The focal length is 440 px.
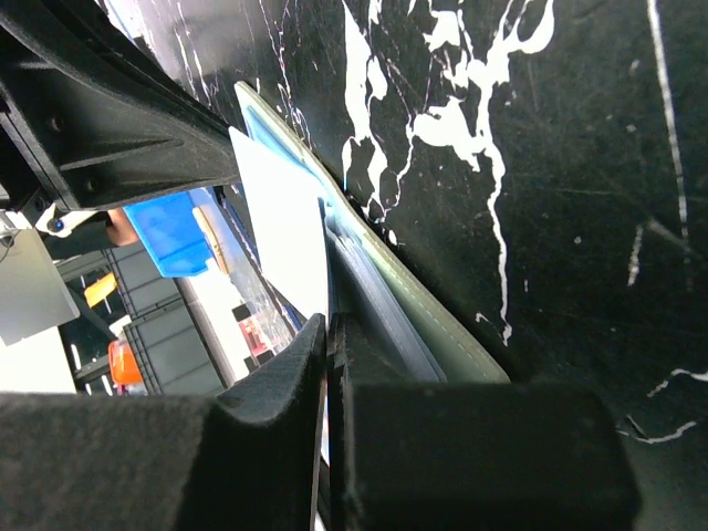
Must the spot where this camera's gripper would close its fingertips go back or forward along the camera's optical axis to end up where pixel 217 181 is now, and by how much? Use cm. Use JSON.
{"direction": "forward", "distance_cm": 5.1}

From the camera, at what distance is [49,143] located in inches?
6.57

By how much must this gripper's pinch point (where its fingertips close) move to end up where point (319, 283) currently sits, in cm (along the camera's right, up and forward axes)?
(-0.6, 1.1, 2.7)

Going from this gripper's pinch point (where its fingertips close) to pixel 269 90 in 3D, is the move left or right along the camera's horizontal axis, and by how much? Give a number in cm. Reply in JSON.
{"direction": "left", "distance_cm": 2.3}

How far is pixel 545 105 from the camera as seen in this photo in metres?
0.060

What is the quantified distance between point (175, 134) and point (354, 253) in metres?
0.101

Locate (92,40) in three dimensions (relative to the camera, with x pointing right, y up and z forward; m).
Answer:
(-0.098, 0.086, 0.161)

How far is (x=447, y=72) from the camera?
7.4cm

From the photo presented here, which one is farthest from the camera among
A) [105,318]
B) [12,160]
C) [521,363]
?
[105,318]

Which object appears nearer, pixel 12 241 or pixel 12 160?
pixel 12 160

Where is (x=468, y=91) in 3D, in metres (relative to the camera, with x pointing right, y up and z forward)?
(0.019, 0.030, 0.072)

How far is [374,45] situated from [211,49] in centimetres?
14.7

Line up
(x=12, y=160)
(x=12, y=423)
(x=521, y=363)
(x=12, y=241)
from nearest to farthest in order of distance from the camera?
(x=12, y=423) < (x=521, y=363) < (x=12, y=160) < (x=12, y=241)

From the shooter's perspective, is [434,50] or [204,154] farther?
[204,154]

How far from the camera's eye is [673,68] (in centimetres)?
4.5

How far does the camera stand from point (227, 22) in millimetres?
167

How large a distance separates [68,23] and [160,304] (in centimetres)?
246.0

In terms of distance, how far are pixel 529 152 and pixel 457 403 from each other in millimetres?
47

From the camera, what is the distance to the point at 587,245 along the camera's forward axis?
6.4 cm

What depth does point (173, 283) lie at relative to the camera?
2.458 meters

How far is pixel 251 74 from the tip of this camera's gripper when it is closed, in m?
0.100

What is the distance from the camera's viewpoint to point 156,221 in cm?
80.7

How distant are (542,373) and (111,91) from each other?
0.168 m

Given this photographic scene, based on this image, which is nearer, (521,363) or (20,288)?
(521,363)

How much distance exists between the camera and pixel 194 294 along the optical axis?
2442mm

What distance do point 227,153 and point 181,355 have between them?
91.05 inches

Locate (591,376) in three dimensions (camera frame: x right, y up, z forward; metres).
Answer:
(0.042, -0.019, 0.076)
